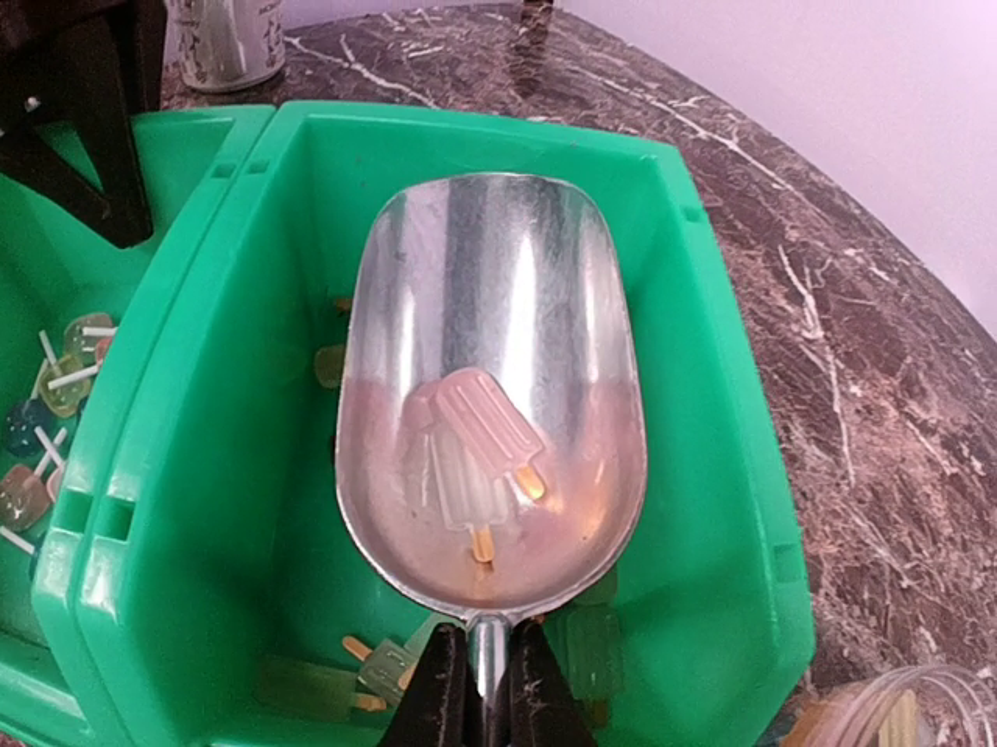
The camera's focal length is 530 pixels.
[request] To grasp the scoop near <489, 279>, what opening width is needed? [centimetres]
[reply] About 5.9 cm across.
